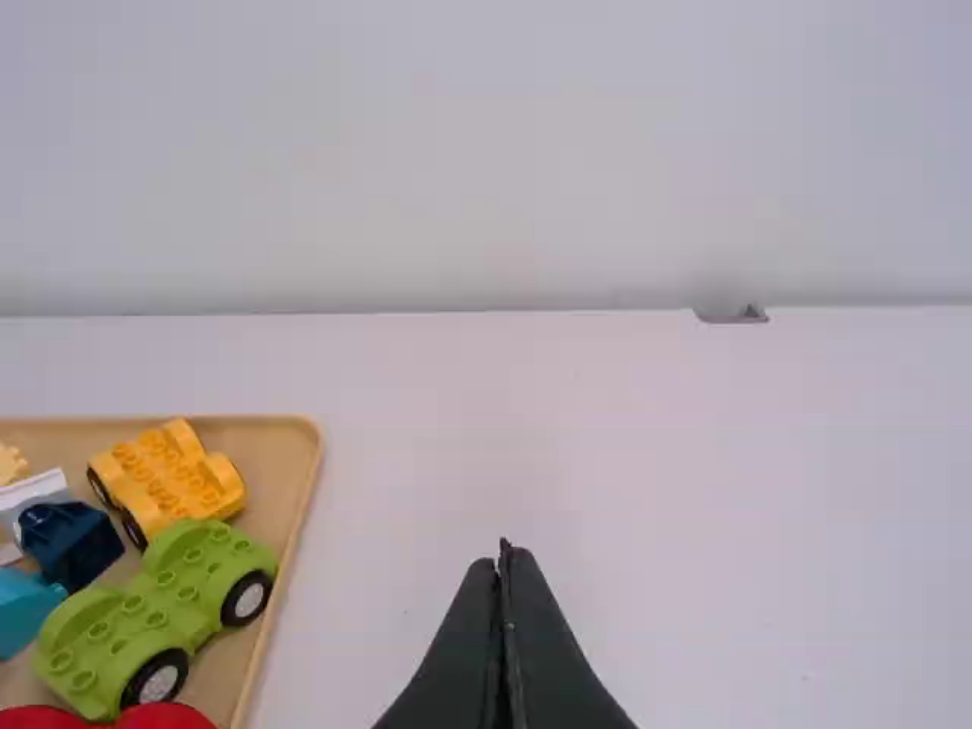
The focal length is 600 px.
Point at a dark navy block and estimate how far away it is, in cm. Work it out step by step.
Pixel: (69, 544)
Opposite edges: (43, 502), (95, 576)
Apparent span = sqrt((95 - 43)**2 + (576 - 502)**2) = 90 px
Real span ~ 4.6 cm
Distance from the camera = focal length * real span / apparent span = 600 * 4.6 / 90 = 30.7 cm
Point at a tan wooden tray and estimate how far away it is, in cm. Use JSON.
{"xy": [277, 457], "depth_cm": 38.7}
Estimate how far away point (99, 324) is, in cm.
53.9
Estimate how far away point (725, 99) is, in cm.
50.5
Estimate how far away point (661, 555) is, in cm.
32.6
